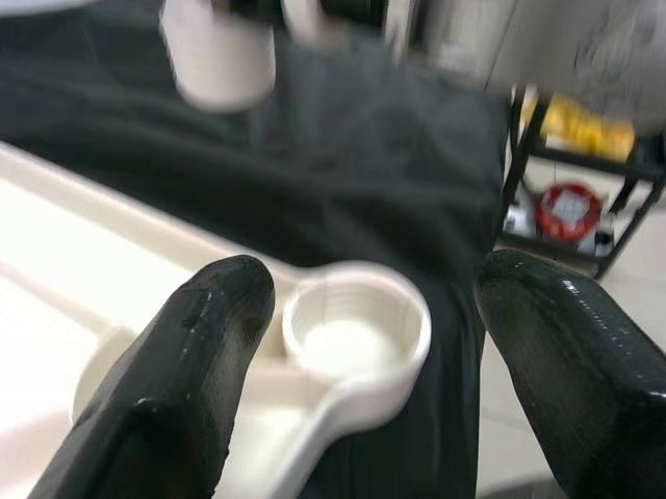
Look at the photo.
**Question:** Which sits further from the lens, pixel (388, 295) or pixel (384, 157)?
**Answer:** Pixel (384, 157)

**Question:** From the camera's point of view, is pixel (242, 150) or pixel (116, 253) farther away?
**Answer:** Pixel (242, 150)

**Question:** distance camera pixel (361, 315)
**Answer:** Around 188 millimeters

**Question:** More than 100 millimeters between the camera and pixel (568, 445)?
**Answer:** No

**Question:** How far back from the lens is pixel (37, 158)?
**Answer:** Around 304 millimeters

